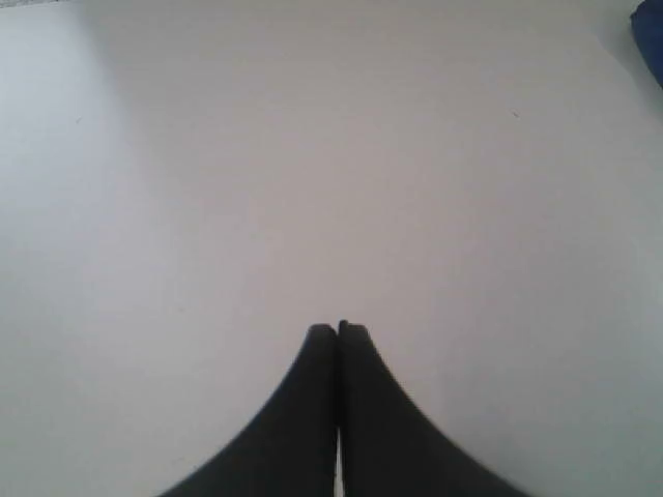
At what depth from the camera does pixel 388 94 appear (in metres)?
0.42

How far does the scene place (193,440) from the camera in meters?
0.23

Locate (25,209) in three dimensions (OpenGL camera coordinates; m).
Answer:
(-0.210, 0.011, -0.356)

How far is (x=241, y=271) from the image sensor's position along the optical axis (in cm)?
30.2

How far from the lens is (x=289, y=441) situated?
0.234 ft

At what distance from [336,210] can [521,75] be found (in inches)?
8.62

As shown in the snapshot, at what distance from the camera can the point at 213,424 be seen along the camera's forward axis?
9.28 inches

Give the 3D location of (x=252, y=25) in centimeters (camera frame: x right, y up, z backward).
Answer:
(-8.1, 20.8, -53.4)

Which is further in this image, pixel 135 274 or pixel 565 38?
pixel 565 38

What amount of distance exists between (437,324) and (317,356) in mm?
178

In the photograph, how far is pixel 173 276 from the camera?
0.998ft

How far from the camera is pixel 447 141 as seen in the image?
1.233 feet

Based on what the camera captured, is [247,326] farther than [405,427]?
Yes

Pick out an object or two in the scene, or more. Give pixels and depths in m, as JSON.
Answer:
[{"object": "towel", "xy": [653, 37], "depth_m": 0.420}]

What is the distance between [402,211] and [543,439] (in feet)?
0.51

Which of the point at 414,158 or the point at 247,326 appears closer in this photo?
the point at 247,326

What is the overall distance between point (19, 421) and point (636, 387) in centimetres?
28.7

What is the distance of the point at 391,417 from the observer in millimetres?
78
